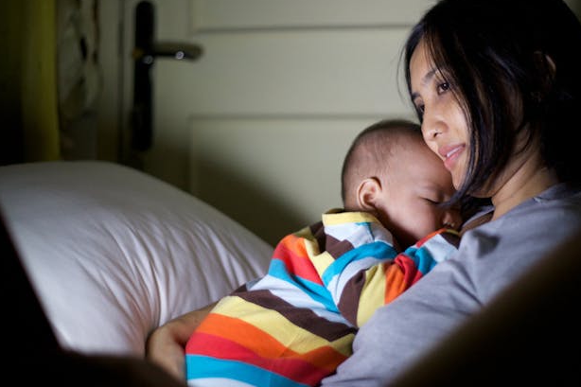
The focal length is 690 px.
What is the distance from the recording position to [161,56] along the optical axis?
1876 millimetres

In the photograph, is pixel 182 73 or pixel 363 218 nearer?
pixel 363 218

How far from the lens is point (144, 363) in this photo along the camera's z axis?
1.39ft

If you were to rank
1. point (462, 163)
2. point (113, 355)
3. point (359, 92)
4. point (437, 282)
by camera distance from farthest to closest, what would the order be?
point (359, 92)
point (462, 163)
point (437, 282)
point (113, 355)

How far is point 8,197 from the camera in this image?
1.02 meters

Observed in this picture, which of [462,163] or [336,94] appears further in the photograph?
[336,94]

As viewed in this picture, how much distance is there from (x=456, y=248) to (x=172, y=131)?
3.60ft

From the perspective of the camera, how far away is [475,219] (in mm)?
1115

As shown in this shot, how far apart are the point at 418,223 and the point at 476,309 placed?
395 millimetres

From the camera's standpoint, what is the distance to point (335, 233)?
107 cm

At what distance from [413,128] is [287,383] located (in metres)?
0.54

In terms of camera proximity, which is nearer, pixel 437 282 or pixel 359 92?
pixel 437 282

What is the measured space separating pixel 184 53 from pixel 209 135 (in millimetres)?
229

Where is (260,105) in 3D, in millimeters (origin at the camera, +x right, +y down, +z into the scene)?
(-79, -233, 1829)

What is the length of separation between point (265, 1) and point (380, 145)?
76 centimetres

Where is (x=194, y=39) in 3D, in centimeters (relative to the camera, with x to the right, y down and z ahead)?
(-26, -42, 187)

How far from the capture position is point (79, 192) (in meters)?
1.13

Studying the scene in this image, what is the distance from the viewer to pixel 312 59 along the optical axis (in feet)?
5.91

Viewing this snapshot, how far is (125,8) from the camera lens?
192 centimetres

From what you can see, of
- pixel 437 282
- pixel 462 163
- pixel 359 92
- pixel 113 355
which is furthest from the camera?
pixel 359 92

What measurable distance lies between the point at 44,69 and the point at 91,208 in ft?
1.88

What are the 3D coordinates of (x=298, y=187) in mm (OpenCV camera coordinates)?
(21, -15, 1827)

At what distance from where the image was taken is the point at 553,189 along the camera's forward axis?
2.92 ft
